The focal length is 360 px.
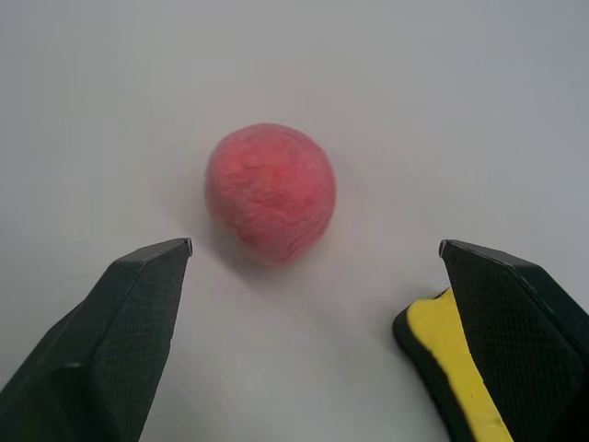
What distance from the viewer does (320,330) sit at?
18.6 centimetres

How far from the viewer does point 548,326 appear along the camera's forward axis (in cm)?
6.1

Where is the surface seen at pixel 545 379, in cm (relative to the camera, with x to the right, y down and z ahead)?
(4.4, 2.7, 6.2)

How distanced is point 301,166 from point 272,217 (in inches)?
0.96

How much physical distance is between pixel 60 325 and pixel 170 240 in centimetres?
4.1

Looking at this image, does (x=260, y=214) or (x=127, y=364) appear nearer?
(x=127, y=364)

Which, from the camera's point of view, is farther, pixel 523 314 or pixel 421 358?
pixel 421 358

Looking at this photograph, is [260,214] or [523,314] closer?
[523,314]

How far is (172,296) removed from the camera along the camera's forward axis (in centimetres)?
8.9

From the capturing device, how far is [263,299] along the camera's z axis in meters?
0.187

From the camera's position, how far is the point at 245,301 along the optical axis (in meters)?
0.185

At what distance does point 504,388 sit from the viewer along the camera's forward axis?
0.236 feet

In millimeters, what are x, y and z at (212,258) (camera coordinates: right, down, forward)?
(-41, 20, 191)

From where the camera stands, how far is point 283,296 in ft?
0.620

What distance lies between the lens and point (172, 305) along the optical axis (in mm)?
89

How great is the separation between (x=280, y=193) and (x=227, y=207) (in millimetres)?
23

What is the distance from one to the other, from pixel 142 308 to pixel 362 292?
0.142 m
